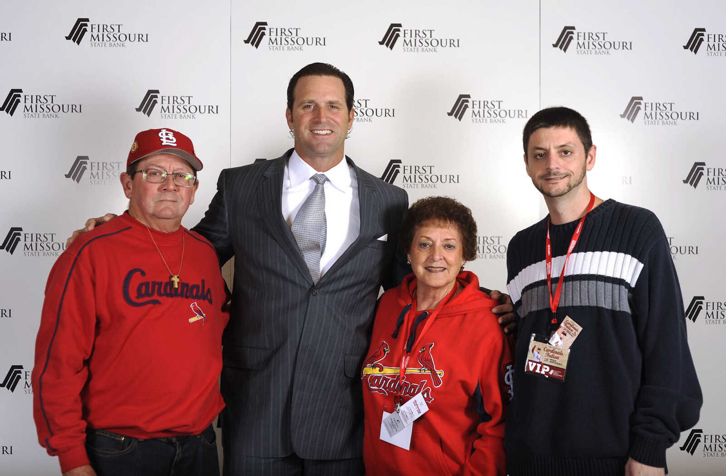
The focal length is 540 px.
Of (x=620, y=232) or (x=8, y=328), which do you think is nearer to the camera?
(x=620, y=232)

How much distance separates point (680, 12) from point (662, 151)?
0.79 m

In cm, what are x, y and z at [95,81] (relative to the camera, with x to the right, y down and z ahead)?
(-147, -86, 297)

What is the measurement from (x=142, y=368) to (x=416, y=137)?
191cm

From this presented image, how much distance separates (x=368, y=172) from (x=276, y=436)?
3.98ft

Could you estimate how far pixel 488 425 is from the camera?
177 cm

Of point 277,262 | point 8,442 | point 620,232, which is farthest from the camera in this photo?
point 8,442

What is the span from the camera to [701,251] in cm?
303

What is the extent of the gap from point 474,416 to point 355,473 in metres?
0.53

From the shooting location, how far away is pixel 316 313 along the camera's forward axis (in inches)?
76.0

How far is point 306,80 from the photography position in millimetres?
2105

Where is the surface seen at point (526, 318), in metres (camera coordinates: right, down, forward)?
(0.55, 0.27, 1.81)

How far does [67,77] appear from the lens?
9.75 feet

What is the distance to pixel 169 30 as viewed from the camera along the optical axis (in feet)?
9.70

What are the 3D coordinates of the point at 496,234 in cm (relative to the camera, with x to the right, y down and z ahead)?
(76, -2, 305)

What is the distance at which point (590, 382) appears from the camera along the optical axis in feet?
5.26

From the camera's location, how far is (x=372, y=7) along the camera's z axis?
9.78 feet

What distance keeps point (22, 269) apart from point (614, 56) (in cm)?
349

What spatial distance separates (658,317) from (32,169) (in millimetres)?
3069

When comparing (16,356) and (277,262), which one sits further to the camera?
(16,356)

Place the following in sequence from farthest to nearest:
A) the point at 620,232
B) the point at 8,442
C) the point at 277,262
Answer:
the point at 8,442, the point at 277,262, the point at 620,232

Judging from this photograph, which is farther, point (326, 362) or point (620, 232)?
point (326, 362)

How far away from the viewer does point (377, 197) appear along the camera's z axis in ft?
7.02
